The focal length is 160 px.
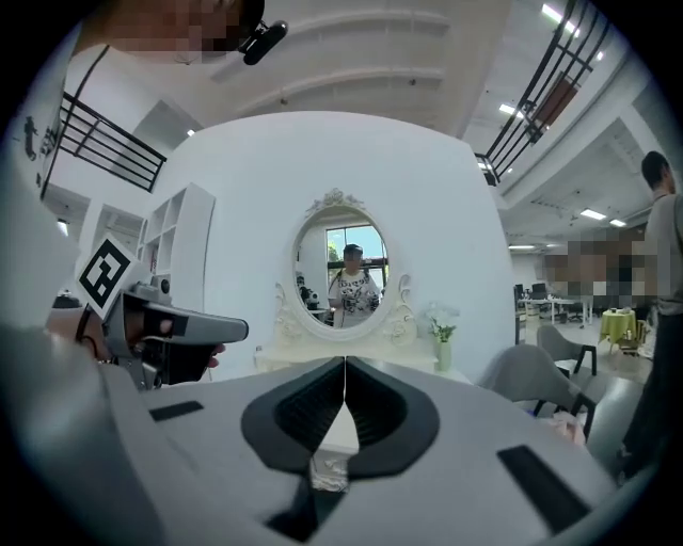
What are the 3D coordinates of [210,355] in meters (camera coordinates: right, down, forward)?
(-0.158, 0.095, 0.148)

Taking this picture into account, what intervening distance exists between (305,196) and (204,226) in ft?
2.746

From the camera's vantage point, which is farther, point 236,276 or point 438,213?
point 236,276

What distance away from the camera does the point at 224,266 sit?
90.7 cm

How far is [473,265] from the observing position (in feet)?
2.119

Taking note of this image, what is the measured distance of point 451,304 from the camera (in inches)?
25.05

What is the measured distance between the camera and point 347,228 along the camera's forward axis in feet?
2.547

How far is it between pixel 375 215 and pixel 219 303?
1072 millimetres

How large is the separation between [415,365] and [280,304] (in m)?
0.642

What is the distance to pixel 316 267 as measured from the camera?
787 millimetres

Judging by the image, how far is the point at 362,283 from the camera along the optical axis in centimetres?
72.9

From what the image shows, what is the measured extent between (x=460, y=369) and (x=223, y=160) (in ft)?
7.348

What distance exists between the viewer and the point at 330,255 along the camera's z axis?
2.561 ft

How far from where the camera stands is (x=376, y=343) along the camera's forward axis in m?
0.655

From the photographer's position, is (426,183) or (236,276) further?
(236,276)

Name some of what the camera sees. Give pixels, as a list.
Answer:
- mirror (351, 267)

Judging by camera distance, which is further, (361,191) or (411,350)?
(361,191)

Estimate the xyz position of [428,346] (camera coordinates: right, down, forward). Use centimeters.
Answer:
(35.8, 29.9, 60.5)
